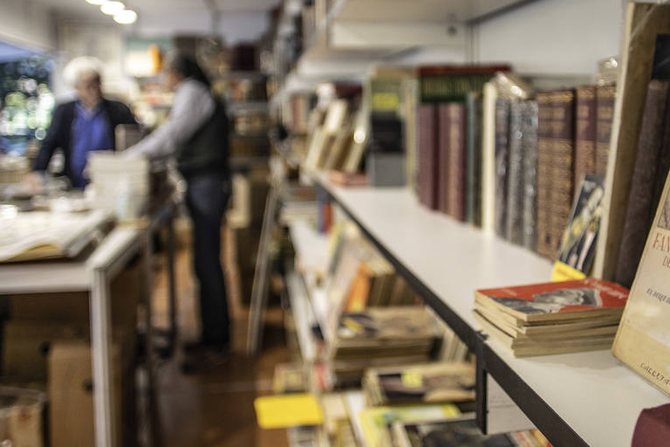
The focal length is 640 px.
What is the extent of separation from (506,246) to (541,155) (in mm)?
187

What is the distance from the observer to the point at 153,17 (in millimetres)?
8320

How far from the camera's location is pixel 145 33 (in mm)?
9390

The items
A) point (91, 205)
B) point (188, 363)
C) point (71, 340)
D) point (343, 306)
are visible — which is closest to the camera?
point (343, 306)

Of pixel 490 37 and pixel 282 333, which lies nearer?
pixel 490 37

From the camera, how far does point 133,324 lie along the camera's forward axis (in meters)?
2.68

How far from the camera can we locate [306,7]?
3474 millimetres

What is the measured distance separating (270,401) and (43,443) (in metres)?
0.75

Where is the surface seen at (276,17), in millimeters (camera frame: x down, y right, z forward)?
(-2383, -670, 7306)

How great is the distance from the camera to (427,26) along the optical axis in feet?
6.44

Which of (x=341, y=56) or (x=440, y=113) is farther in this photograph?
(x=341, y=56)

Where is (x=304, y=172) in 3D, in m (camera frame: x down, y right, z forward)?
(-0.25, -0.14, 3.13)

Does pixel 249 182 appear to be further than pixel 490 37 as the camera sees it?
Yes

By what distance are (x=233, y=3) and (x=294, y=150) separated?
3825mm

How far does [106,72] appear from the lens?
9297 mm

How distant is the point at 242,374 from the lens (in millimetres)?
3494

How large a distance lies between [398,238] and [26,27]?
751cm

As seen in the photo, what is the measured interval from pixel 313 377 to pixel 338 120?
1002mm

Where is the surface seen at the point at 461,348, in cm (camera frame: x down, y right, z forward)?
(31, 32, 158)

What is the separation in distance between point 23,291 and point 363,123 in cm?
114

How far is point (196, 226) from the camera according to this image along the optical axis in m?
3.75

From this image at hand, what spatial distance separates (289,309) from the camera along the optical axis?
3976mm

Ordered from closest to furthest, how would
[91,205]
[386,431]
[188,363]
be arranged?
[386,431], [91,205], [188,363]
